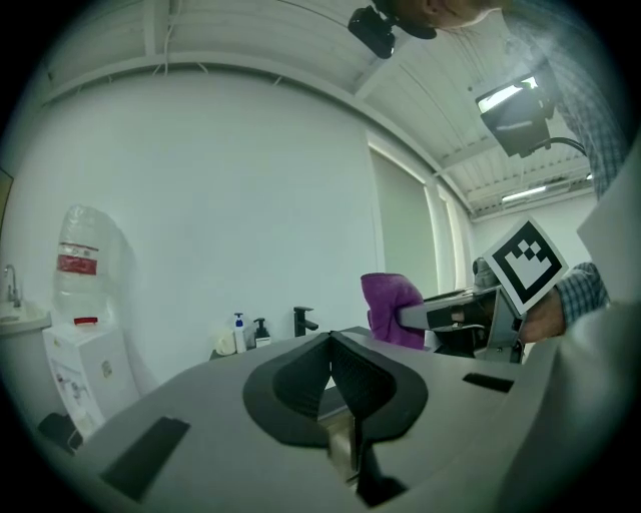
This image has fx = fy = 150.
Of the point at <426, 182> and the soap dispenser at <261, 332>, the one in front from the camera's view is the soap dispenser at <261, 332>.
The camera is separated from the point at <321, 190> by 0.932 meters.
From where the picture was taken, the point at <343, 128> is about 1.142 meters away.
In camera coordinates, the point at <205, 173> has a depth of 0.614 meters.
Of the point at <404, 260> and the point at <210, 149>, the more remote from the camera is the point at <404, 260>.
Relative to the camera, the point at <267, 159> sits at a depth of 0.785 meters.
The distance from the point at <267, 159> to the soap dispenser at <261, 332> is 0.949 meters.
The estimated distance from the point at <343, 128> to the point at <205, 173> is 1.205 meters.
